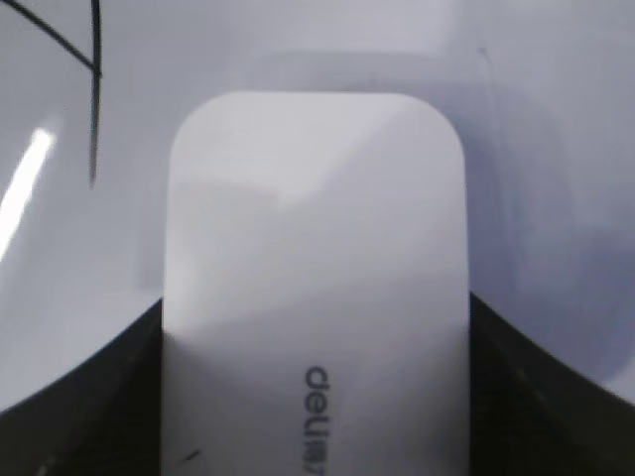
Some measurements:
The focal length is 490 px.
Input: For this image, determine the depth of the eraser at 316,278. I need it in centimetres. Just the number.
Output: 9.5
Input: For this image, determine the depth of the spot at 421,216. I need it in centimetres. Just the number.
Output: 9.7
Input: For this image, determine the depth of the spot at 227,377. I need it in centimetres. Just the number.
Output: 9.4
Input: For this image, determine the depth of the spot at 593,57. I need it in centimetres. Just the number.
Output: 12.7
